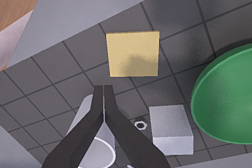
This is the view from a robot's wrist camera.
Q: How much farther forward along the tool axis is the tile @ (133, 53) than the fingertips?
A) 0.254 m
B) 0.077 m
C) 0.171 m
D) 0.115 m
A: D
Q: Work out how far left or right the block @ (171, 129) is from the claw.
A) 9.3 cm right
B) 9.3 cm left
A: A
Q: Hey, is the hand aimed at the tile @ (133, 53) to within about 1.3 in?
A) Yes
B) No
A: B
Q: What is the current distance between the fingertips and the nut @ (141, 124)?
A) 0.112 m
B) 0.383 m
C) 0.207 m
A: C
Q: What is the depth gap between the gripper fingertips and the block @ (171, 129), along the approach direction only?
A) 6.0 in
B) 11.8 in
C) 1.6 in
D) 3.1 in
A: D
